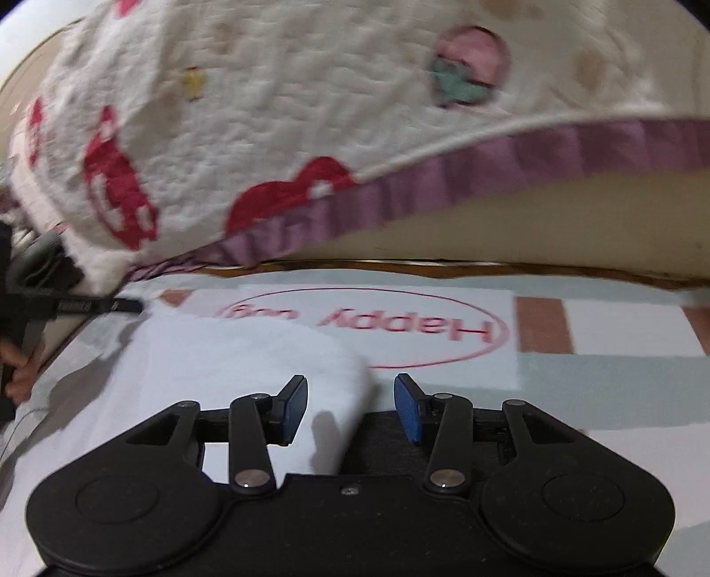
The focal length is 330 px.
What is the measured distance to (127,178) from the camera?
0.385m

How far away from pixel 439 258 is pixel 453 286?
0.042 m

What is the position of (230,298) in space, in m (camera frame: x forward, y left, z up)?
(0.351, 0.132, 0.008)

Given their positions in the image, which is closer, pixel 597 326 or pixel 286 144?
pixel 597 326

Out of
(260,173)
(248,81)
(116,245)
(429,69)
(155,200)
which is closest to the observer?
(429,69)

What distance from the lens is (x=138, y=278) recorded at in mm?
480

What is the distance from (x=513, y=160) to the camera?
0.713 ft

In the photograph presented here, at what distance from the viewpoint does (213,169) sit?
334 millimetres

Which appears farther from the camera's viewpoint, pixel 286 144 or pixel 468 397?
pixel 286 144

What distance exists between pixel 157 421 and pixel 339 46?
291 millimetres

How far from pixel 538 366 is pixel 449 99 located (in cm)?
21.1

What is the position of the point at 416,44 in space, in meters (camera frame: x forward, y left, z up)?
(0.195, -0.053, 0.207)

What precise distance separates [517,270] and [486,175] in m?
0.097

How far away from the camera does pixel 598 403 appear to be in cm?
15.3

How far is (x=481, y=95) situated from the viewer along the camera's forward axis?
202mm

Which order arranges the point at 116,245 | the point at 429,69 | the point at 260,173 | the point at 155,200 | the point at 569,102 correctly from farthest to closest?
the point at 116,245 → the point at 155,200 → the point at 260,173 → the point at 429,69 → the point at 569,102

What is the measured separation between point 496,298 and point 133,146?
0.486 meters

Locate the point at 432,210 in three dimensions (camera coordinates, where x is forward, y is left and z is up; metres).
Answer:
(0.279, -0.075, 0.085)

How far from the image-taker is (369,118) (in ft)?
0.814

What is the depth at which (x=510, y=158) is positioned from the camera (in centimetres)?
21.7

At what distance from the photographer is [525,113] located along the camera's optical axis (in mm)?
194

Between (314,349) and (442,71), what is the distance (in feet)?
0.763

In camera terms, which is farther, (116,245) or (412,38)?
(116,245)
